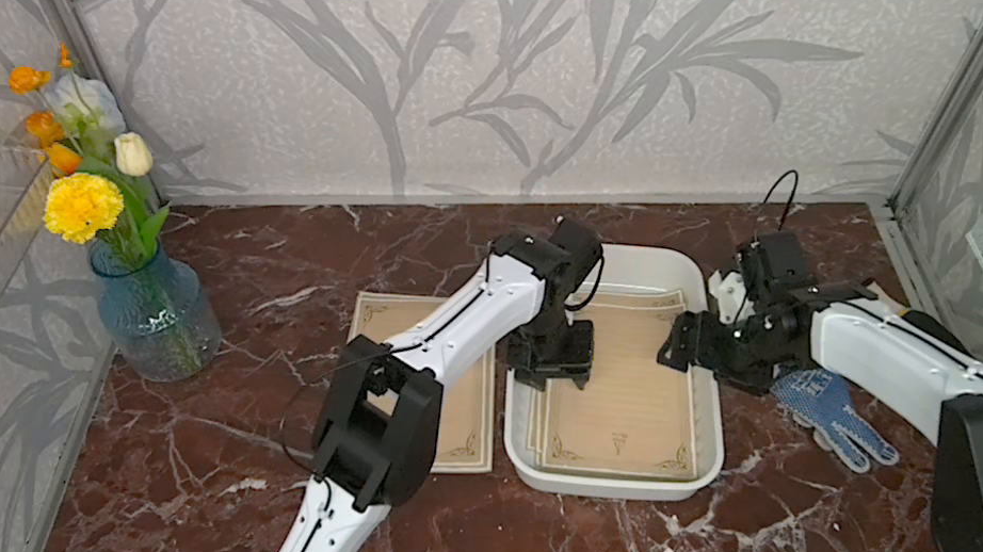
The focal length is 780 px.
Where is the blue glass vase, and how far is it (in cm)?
(159, 321), 94.6 cm
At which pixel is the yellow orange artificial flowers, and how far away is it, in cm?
(99, 193), 79.0 cm
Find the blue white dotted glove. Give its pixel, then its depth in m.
(814, 400), 0.990 m
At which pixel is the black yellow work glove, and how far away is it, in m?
(919, 319), 1.068 m
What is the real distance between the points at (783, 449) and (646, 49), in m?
0.556
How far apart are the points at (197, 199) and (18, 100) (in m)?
0.340
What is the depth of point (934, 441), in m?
0.525
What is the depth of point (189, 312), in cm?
97.5
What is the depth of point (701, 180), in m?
1.253
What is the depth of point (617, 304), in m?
1.093
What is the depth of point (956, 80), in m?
1.088
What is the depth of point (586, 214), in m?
1.220
